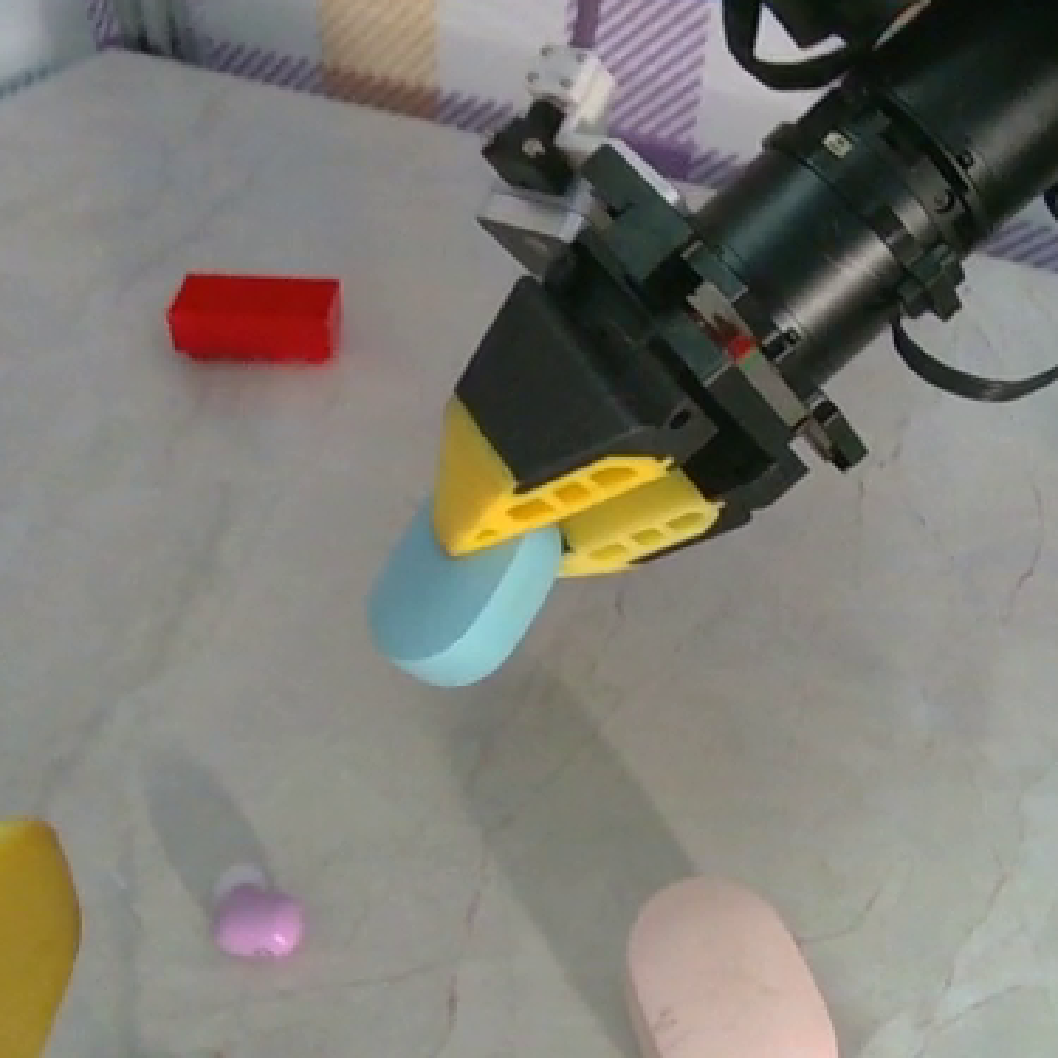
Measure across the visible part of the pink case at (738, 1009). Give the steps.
Actual size ≈ 4.2 cm
Opposite edges: (642, 1045), (814, 981)
Size in the image = √((814 − 642)² + (1045 − 981)²) = 184 px
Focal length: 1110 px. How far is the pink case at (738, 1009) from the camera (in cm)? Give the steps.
Depth = focal length × actual size / size in the image = 1110 × 4.2 / 184 = 25.3 cm
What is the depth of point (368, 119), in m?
0.642
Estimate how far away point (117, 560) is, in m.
0.367
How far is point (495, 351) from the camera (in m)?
0.282
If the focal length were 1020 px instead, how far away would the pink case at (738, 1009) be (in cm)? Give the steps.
Depth = focal length × actual size / size in the image = 1020 × 4.2 / 184 = 23.3 cm
